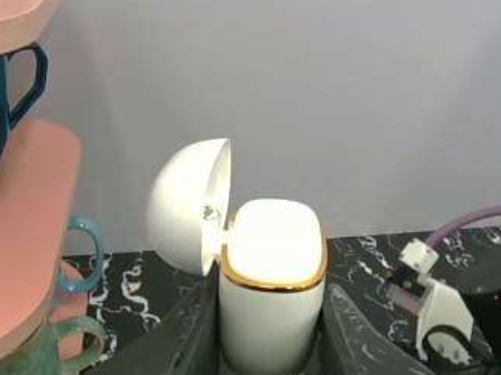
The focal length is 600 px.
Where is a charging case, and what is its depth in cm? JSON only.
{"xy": [271, 251], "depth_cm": 12.5}
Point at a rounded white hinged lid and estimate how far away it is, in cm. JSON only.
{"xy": [189, 192], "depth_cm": 12.1}
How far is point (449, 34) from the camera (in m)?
0.778
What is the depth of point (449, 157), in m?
0.882
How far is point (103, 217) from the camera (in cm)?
74.6
